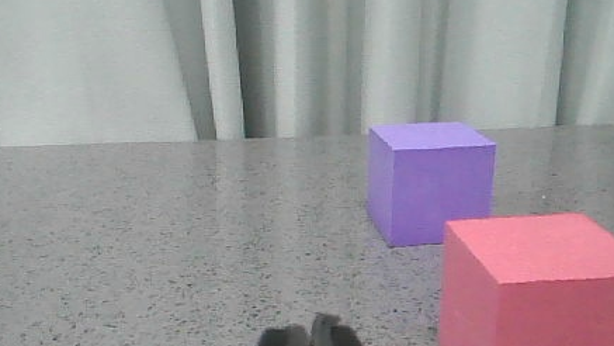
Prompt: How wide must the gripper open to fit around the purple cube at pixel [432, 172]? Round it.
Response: I'd put it at 8 cm.

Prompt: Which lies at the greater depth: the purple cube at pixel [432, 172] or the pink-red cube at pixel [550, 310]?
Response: The purple cube sits farther back.

